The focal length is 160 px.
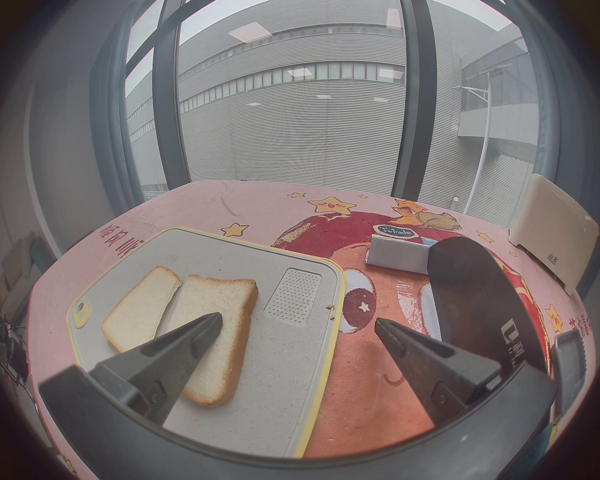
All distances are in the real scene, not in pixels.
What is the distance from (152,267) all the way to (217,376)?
0.468 feet

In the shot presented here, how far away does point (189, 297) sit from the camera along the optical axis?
0.099 m

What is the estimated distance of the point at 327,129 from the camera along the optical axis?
64.7 cm

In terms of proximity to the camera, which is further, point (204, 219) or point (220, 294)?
point (204, 219)

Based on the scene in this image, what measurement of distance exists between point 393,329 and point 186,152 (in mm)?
1458

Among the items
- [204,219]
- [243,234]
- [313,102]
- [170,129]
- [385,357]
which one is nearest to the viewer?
[385,357]

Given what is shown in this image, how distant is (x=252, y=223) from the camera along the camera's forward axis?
22.2cm

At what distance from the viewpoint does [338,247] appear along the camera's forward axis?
0.176 m

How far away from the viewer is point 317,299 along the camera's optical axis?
4.54 inches

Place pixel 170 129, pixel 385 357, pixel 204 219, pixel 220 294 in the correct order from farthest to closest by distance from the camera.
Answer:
pixel 170 129 → pixel 204 219 → pixel 220 294 → pixel 385 357

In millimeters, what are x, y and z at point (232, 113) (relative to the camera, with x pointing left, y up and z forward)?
(376, 713, 730)

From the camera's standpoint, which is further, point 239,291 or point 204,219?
point 204,219

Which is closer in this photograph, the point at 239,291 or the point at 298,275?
the point at 239,291

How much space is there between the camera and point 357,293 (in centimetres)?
12.3

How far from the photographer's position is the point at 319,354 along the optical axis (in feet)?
0.270

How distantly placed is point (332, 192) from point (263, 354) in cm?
32.7

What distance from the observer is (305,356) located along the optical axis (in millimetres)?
82

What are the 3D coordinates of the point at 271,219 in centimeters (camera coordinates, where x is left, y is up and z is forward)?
(4.0, 3.0, 23.1)

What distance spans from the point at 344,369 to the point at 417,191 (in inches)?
25.73

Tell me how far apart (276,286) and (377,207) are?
0.237 metres

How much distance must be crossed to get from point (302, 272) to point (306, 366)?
75 mm

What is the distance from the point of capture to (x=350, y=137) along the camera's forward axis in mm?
634

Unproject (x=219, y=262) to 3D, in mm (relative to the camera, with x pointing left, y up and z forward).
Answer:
(78, -21, 149)
